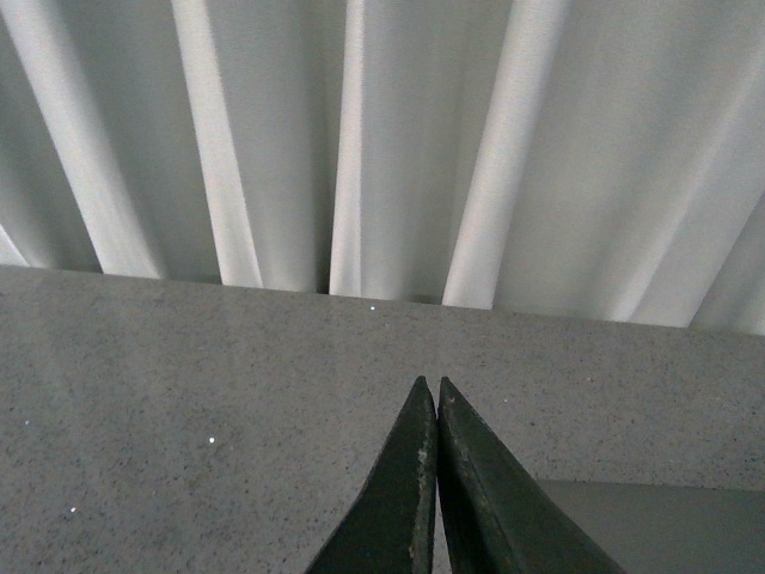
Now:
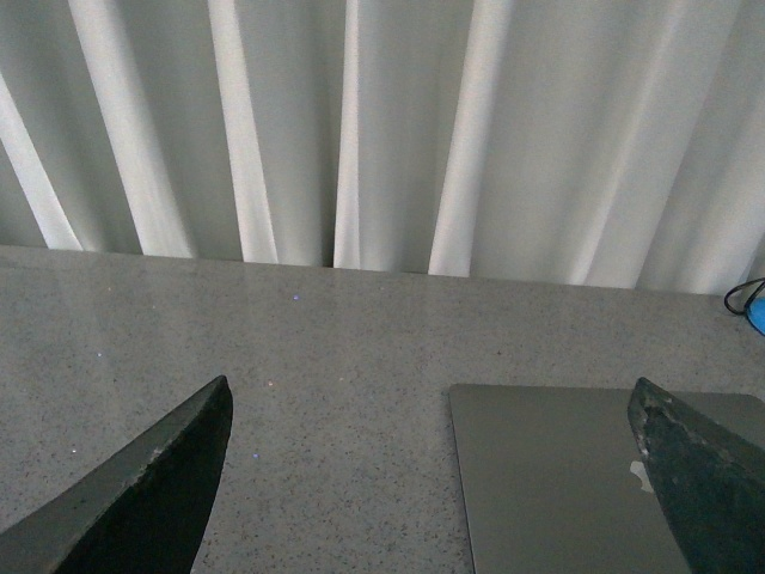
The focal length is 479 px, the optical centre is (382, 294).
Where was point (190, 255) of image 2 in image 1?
[157, 275]
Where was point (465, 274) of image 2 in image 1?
[487, 306]
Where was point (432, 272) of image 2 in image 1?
[447, 302]
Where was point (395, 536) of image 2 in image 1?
out of view
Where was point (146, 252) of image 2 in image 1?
[105, 270]
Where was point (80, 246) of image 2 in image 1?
[25, 262]
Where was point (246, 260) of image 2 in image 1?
[225, 282]
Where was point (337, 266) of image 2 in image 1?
[333, 292]
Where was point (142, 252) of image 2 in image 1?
[101, 270]
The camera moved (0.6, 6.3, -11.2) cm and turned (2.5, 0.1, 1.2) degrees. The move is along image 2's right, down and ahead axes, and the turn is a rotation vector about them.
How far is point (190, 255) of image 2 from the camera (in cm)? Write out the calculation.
Same point in image 1: (157, 275)
Lens distortion: small
With the camera's turn undone = (157, 275) rotated by (-2.5, -0.1, -1.2) degrees = (156, 301)
Disparity in y = 301 - 255 = 46 px
Pixels from centre = 301 - 294 = 7 px
Depth = (focal length * move down - pixels from centre * move ahead) / disparity = (479 * 6.3 - 7 * (-11.2)) / 46 = (3017.7 - (-78.4)) / 46 = 3096.1 / 46 = 67.3 cm
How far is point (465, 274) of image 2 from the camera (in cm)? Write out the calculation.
Same point in image 1: (487, 306)
Lens distortion: small
With the camera's turn undone = (487, 306) rotated by (-2.5, -0.1, -1.2) degrees = (487, 325)
Disparity in y = 325 - 274 = 51 px
Pixels from centre = 325 - 294 = 31 px
Depth = (focal length * move down - pixels from centre * move ahead) / disparity = (479 * 6.3 - 31 * (-11.2)) / 51 = (3017.7 - (-347.2)) / 51 = 3364.9 / 51 = 66.0 cm
